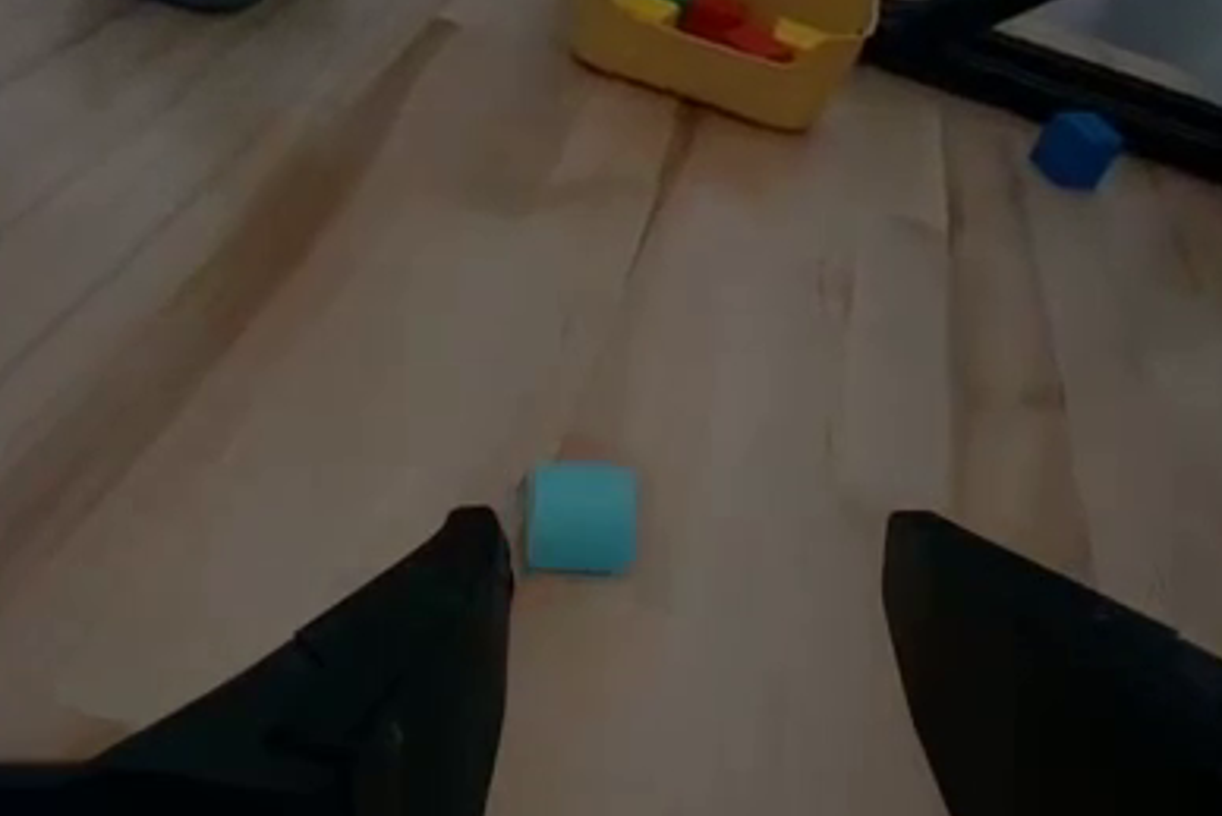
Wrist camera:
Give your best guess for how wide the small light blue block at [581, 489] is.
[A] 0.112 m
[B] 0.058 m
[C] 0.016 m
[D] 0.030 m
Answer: [D] 0.030 m
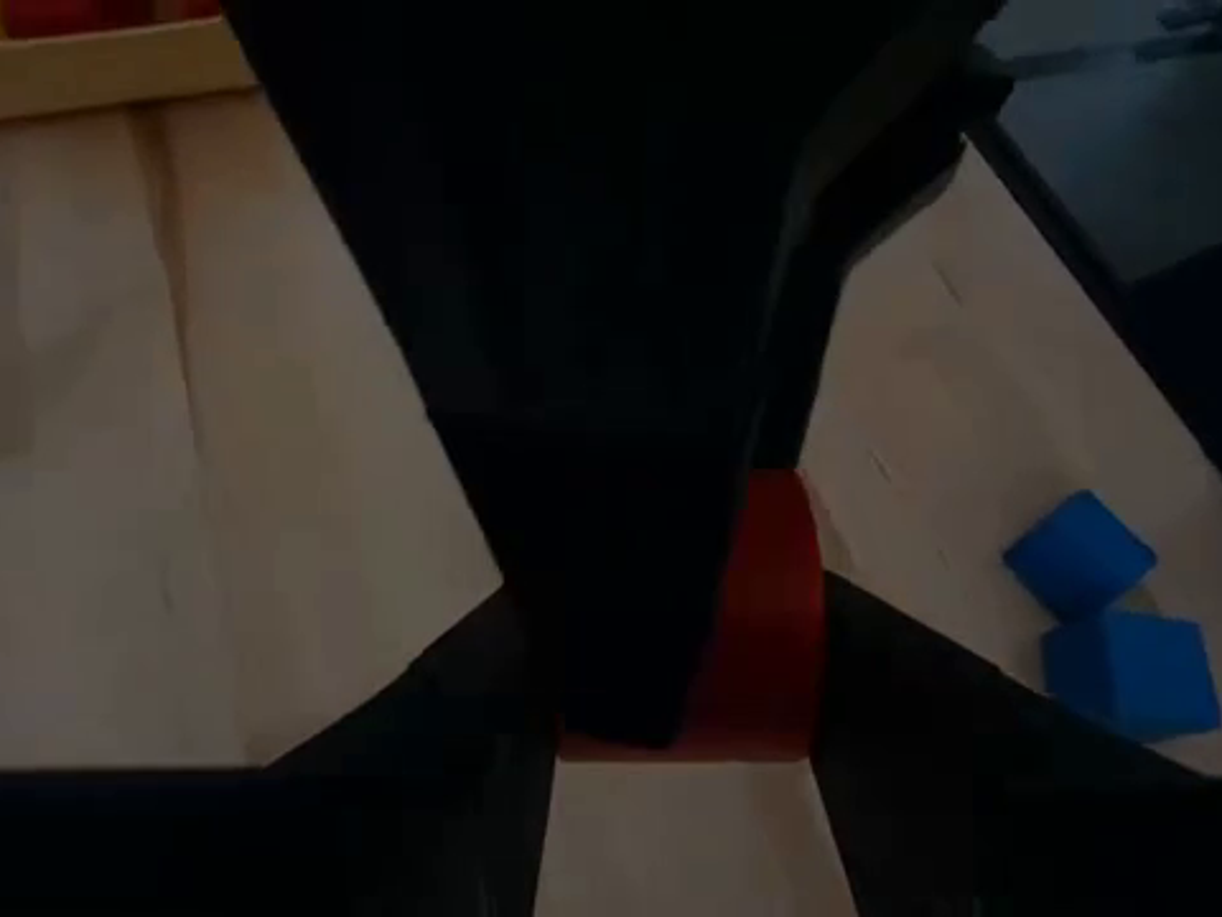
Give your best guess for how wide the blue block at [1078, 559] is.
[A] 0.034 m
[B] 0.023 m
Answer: [A] 0.034 m
